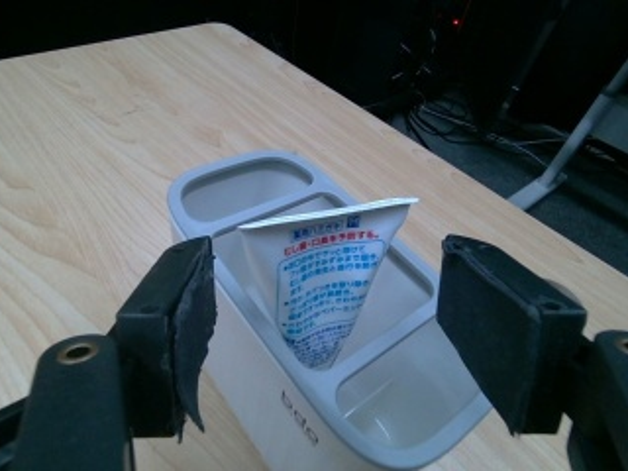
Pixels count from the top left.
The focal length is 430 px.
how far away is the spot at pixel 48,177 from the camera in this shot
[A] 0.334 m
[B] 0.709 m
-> A
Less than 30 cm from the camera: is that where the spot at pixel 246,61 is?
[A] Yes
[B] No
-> B
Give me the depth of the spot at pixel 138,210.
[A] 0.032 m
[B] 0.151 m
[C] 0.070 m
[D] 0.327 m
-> D
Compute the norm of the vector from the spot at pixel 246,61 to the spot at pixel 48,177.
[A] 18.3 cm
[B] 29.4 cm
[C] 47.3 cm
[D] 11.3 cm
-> B
